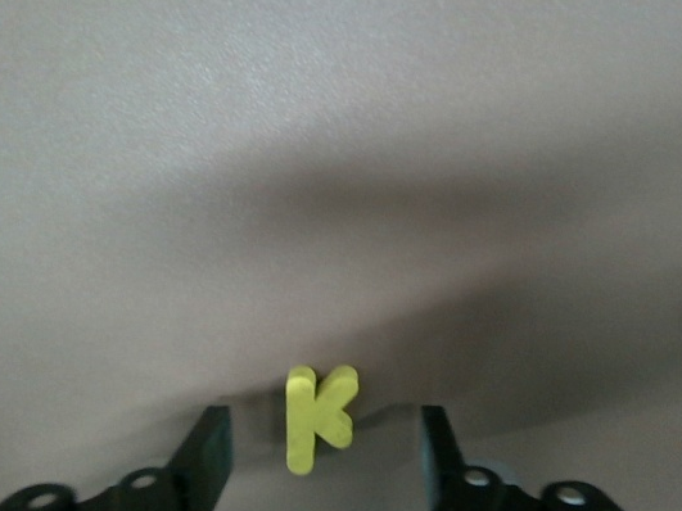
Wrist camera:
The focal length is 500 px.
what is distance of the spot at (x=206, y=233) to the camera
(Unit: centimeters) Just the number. 14.9
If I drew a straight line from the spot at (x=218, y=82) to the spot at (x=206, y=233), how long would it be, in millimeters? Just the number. 43
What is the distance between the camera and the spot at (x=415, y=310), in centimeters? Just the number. 15.4
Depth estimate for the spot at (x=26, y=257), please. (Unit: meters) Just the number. 0.151
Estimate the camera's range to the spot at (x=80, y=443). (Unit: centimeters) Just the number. 16.4
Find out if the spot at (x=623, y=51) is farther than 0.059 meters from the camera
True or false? true
